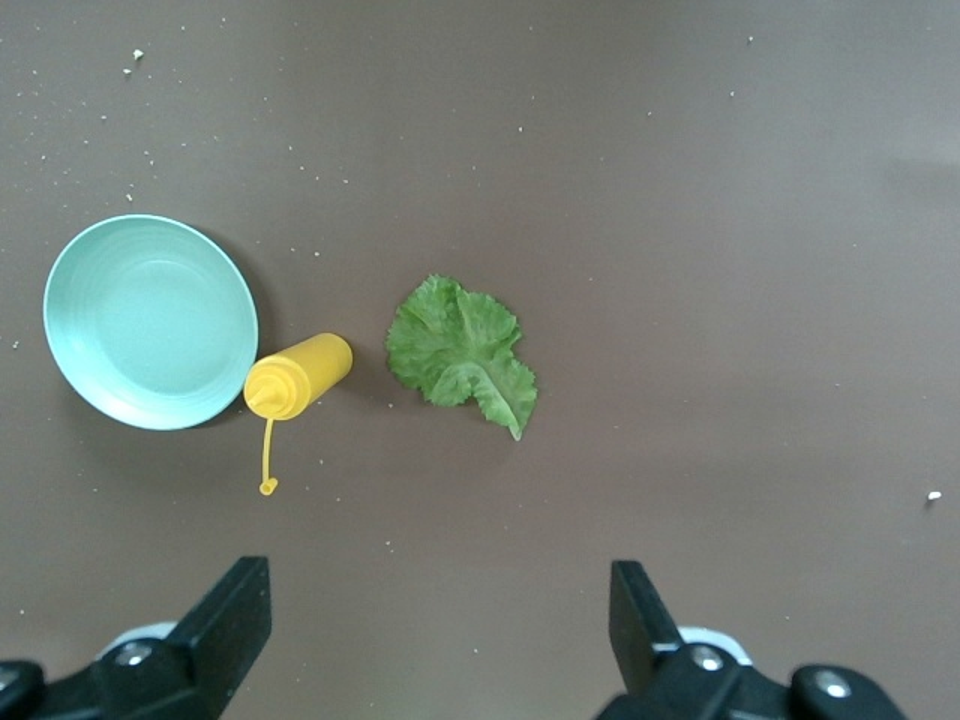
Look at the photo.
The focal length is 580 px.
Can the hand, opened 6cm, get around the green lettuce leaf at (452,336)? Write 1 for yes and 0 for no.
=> 0
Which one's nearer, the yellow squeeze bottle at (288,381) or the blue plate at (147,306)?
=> yellow squeeze bottle
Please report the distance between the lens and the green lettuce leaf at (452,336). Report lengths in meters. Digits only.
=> 0.540
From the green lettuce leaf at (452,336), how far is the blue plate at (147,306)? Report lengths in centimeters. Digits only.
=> 29.0
